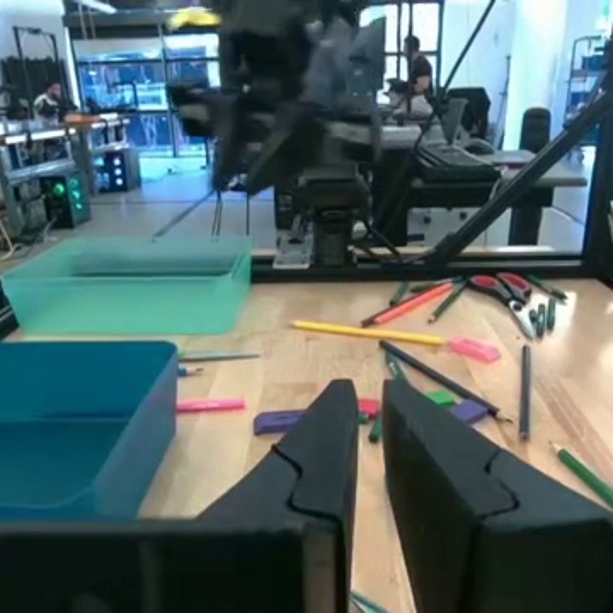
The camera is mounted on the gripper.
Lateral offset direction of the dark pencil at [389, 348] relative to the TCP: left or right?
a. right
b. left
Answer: a.
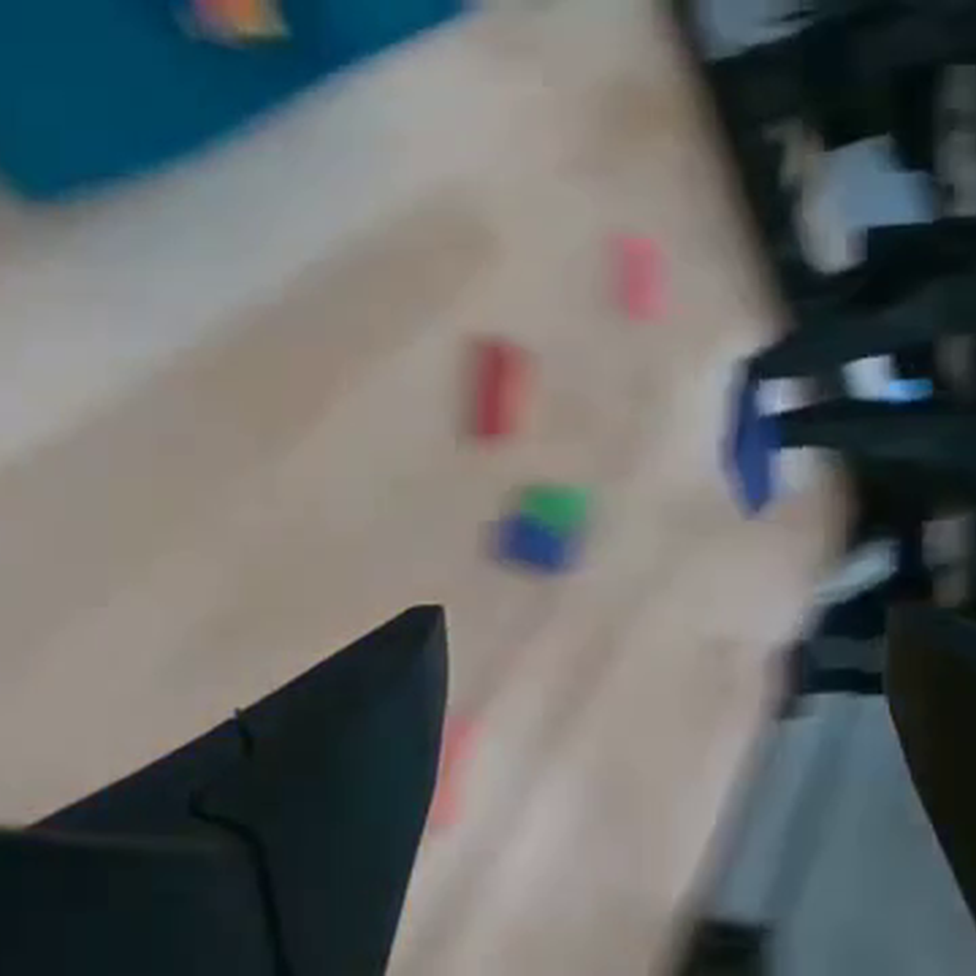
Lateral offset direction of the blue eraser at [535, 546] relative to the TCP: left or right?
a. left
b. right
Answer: a.
